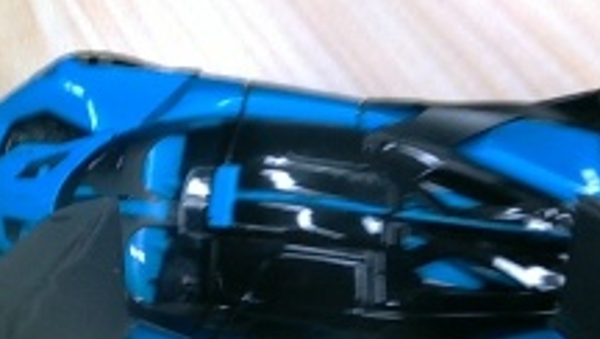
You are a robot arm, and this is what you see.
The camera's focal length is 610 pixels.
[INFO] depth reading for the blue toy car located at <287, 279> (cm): 10.2
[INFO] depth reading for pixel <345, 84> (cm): 15.7
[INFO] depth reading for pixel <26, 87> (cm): 12.4
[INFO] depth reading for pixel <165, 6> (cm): 16.3
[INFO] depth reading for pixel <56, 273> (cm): 7.0
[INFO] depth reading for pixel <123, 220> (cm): 10.8
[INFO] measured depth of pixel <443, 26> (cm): 16.7
